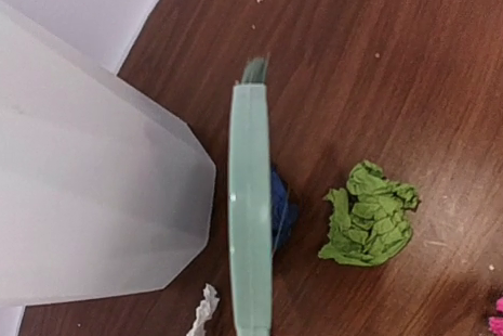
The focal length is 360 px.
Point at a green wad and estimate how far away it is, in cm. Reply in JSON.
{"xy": [369, 232], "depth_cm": 21.4}
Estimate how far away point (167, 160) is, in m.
0.24
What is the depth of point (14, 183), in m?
0.14
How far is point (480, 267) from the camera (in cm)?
18.1
